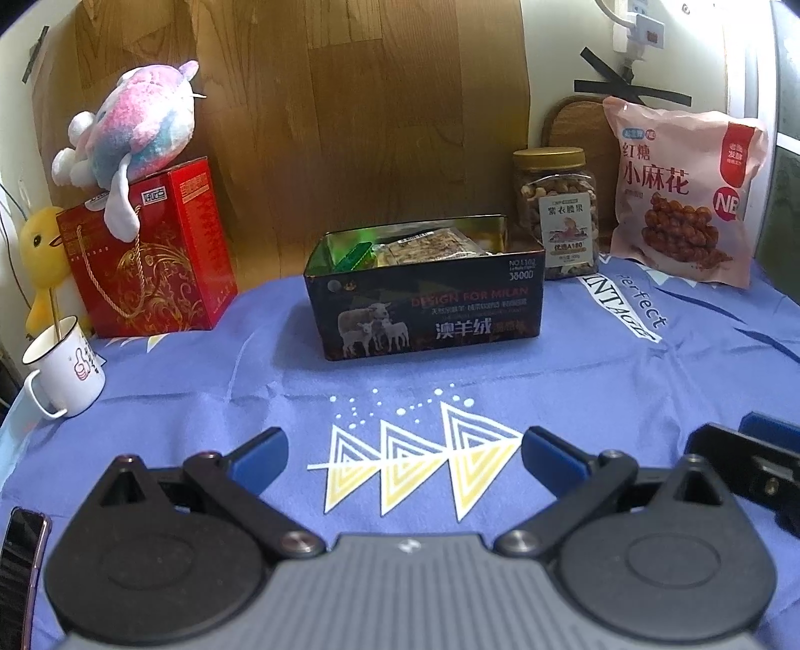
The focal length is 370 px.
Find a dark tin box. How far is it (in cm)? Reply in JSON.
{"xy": [423, 305], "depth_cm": 30.7}
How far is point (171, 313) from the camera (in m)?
0.388
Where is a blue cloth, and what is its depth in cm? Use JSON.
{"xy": [640, 359], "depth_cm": 27.6}
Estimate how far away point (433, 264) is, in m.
0.287
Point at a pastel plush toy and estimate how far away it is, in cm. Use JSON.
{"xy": [143, 125], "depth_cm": 24.6}
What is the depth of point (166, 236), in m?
0.332
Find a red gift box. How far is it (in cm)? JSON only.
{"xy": [170, 280], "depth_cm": 36.3}
